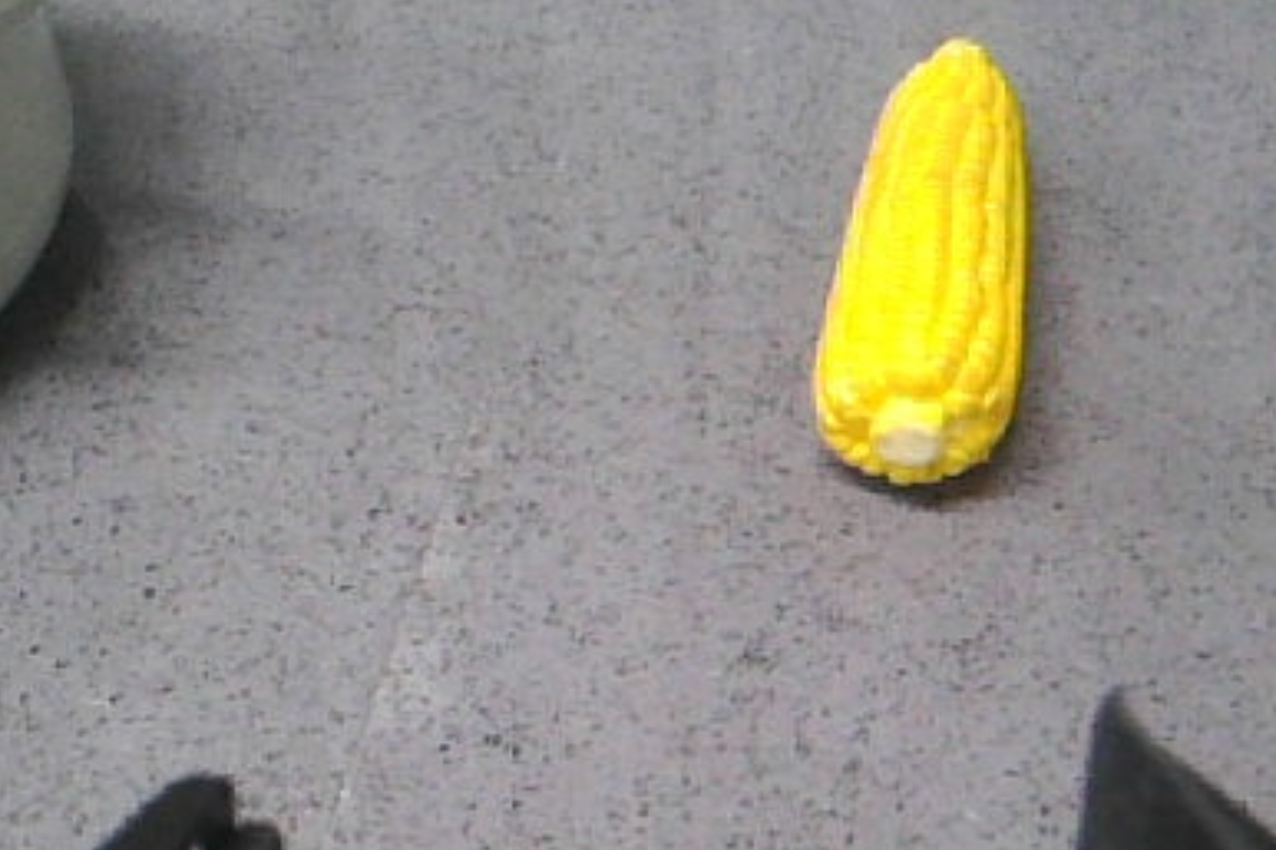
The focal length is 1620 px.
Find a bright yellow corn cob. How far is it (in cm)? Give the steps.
Pixel: (923, 315)
Endpoints: (845, 244), (1027, 280)
Size in the image = √((1027 - 845)² + (280 - 244)²) = 186 px
Real size ≈ 4.8 cm
Distance from the camera = focal length × real size / size in the image = 1620 × 4.8 / 186 = 41.8 cm
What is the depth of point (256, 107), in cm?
53.4
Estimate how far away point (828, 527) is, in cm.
40.9
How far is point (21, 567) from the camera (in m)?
0.398
